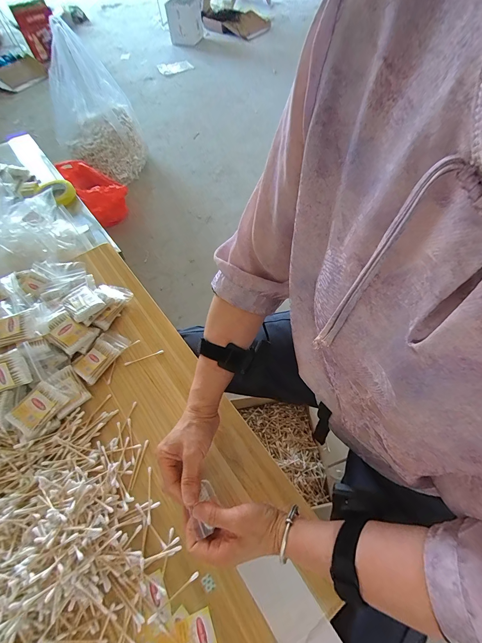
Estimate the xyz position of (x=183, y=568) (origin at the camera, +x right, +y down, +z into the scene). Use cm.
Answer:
(-7.5, 32.0, 37.6)

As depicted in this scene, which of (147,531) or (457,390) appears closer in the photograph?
(457,390)

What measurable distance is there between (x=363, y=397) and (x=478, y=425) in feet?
0.275

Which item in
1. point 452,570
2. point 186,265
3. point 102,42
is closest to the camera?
point 452,570

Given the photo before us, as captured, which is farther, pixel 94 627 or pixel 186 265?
pixel 186 265

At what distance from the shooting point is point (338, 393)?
0.918 feet

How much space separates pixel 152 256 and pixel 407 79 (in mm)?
1267

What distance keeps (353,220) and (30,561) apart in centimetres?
50.1

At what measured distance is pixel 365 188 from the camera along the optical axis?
0.190 meters

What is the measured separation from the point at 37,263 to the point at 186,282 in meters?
0.667

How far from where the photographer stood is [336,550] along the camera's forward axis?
0.292 metres

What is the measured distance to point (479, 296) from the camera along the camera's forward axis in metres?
0.141

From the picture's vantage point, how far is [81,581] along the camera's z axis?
1.150ft

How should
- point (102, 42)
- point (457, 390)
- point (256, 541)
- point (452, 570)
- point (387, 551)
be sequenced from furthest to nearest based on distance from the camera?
point (102, 42)
point (256, 541)
point (387, 551)
point (452, 570)
point (457, 390)

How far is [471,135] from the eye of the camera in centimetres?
13.1

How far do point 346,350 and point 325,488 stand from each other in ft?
2.505

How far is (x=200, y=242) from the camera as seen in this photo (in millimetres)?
1358

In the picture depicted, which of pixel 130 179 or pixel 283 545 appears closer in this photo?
pixel 283 545

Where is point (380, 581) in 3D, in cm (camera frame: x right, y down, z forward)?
(12.4, 23.1, 25.8)

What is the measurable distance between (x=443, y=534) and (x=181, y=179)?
64.91 inches

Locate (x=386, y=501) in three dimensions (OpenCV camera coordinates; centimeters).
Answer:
(17.1, 21.0, 34.0)

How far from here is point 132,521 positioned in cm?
39.9

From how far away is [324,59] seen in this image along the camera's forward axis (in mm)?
190
